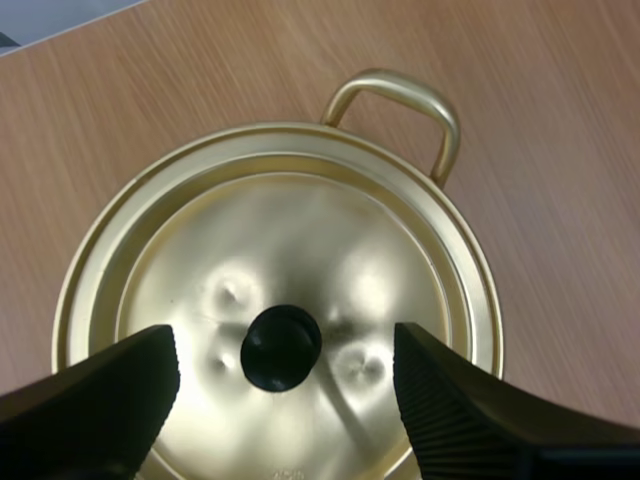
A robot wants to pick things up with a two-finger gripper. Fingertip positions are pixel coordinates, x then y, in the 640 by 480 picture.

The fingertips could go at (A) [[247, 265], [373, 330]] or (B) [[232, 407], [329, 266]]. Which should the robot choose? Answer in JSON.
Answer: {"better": "B", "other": "slips"}

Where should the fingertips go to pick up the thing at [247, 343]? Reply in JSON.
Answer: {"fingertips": [[241, 298], [335, 382]]}

